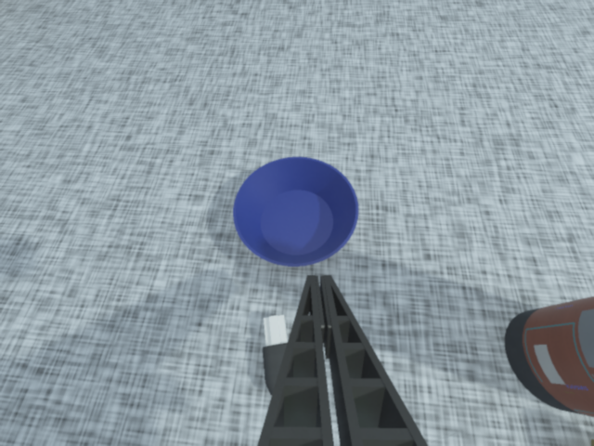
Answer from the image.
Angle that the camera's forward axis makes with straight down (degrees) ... 26
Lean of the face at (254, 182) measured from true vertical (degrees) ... 31
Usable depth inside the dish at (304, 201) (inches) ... 0.8
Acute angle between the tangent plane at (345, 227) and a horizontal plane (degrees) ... 59
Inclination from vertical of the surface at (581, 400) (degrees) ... 0
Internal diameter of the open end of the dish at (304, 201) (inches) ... 3.0
